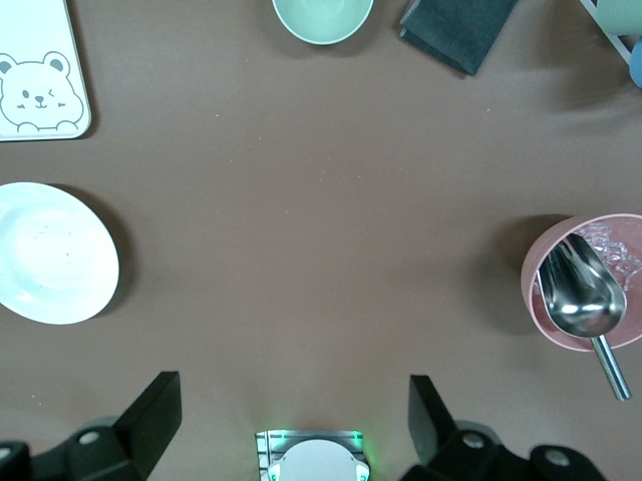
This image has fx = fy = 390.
Using depth, how far is the plate at (50, 266) from point (141, 405)?
(A) 611 millimetres (B) 355 millimetres
-> (A) 611 millimetres
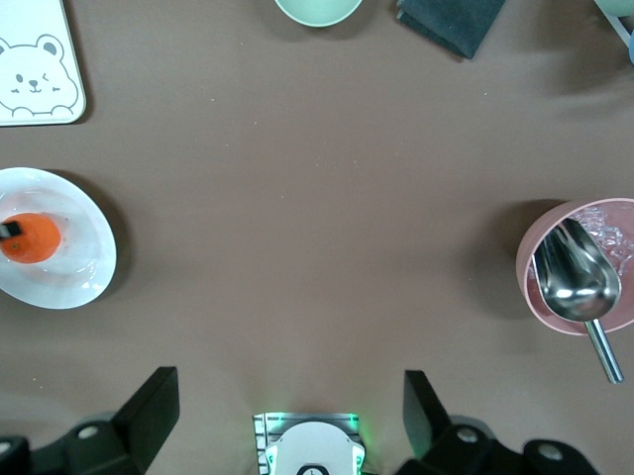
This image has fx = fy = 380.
Using depth, how far is the plate at (74, 272) from point (94, 90)?
(A) 87 millimetres (B) 287 millimetres (C) 158 millimetres (D) 522 millimetres
-> (B) 287 millimetres
